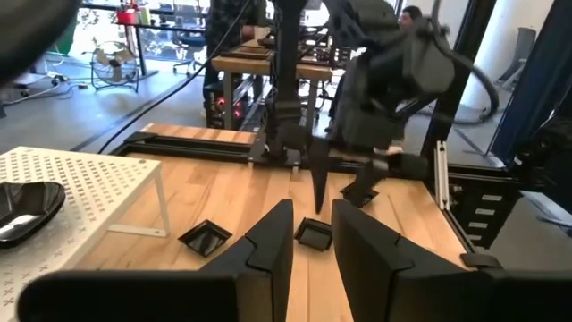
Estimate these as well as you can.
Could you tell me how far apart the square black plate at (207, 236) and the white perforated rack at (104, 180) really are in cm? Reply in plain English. Straight-line distance, the square black plate at (207, 236) to the white perforated rack at (104, 180): 17.6 centimeters.
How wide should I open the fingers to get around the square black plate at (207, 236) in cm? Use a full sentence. The square black plate at (207, 236) is roughly 5.3 centimeters across.
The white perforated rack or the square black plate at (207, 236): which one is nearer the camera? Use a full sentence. Of the white perforated rack and the square black plate at (207, 236), the camera is closer to the white perforated rack.
